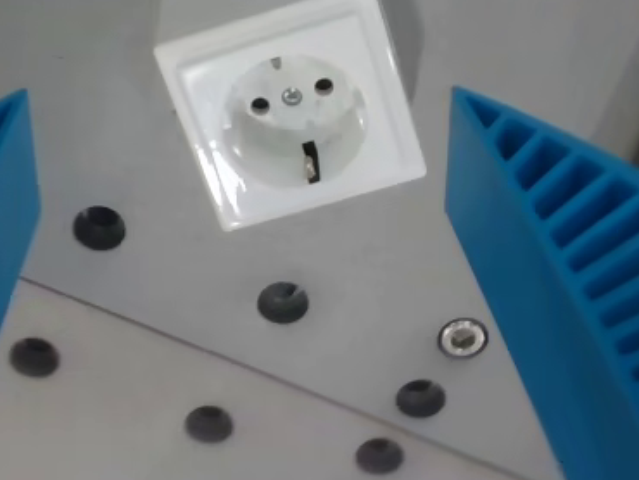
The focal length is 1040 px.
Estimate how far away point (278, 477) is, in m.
0.405
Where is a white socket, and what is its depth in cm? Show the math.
Pixel: (275, 57)
Edges: (179, 113), (393, 53)
Size in the image = √((393 - 179)² + (113 - 53)²) = 222 px
True size ≈ 6.1 cm
Depth = focal length × true size / size in the image = 1040 × 6.1 / 222 = 28.6 cm
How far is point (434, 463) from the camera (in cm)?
40.1
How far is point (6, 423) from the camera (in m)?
0.396
